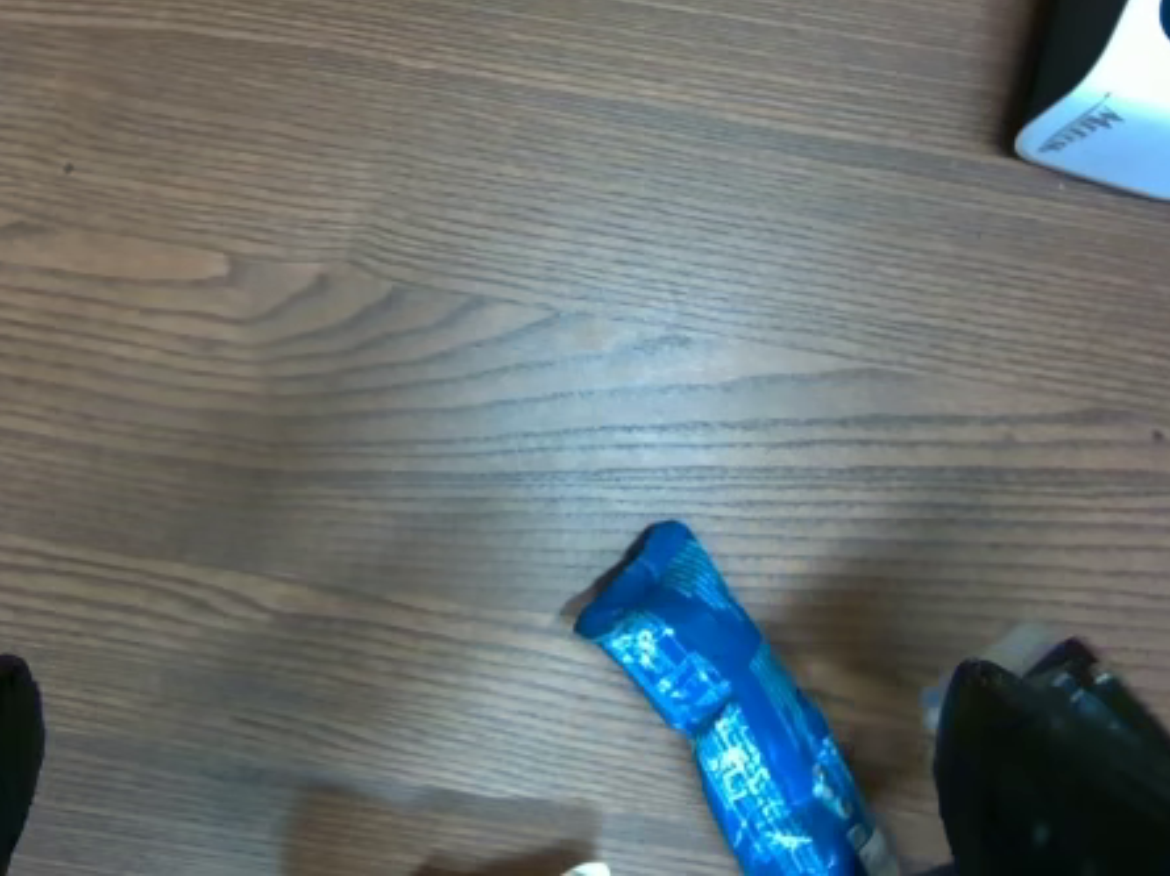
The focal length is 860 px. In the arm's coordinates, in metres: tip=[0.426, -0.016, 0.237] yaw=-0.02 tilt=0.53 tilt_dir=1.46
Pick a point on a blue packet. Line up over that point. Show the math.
Blue packet: at (671, 624)
Going straight down, the gripper lands at: (442, 536)
Error right in the picture ≈ 0.084 m
Error up in the picture ≈ -0.029 m
Picture right, in the arm's axes = (cos(yaw), sin(yaw)) = (cos(-0.02), sin(-0.02)) = (1.000, -0.020)
Picture up, in the arm's axes = (-sin(yaw), cos(yaw)) = (0.020, 1.000)
Move = error right × picture right + error up × picture up = 0.084 × (1.000, -0.020) + (-0.029) × (0.020, 1.000) = (0.083, -0.031) m
Target = tip + move = (0.426, -0.016) + (0.083, -0.031) = (0.509, -0.047) m
Length of the move = √(0.083² + (-0.031)²) = 0.089 m
Lined up before moving (within 0.02 m)? 0.089 ≥ 0.02, so no
